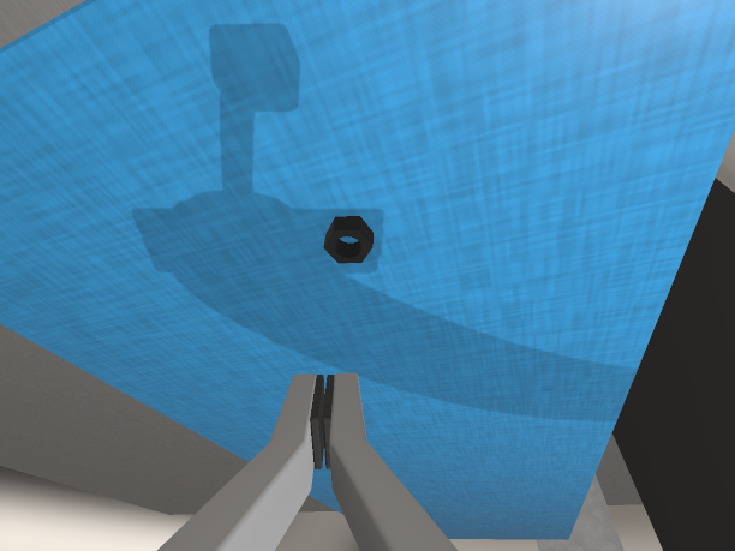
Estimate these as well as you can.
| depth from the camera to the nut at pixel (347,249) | 27.4 cm |
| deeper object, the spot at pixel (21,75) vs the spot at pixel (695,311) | The spot at pixel (695,311) |
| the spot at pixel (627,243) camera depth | 27.0 cm |
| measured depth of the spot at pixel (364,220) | 26.2 cm |
